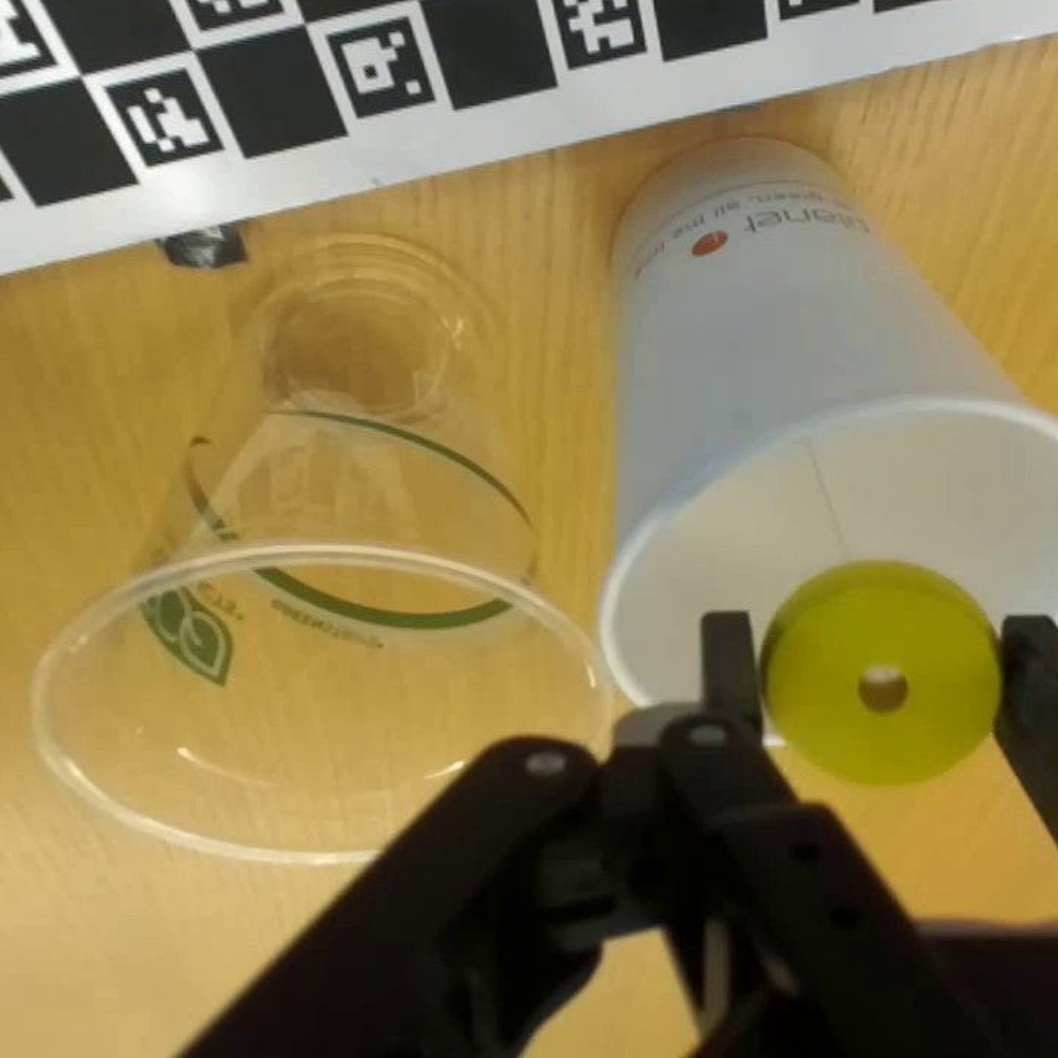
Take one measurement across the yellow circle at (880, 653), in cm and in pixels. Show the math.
Real size: about 3.5 cm
Edges: (880, 560), (880, 786)
Size in pixels = 786 - 560 = 226 px
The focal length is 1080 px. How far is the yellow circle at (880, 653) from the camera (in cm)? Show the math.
Distance = focal length * real size / size in pixels = 1080 * 3.5 / 226 = 16.7 cm
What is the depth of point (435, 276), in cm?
24.5
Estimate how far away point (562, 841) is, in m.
0.110
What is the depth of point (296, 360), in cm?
23.3
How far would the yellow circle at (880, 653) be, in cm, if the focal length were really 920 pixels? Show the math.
Distance = focal length * real size / size in pixels = 920 * 3.5 / 226 = 14.2 cm
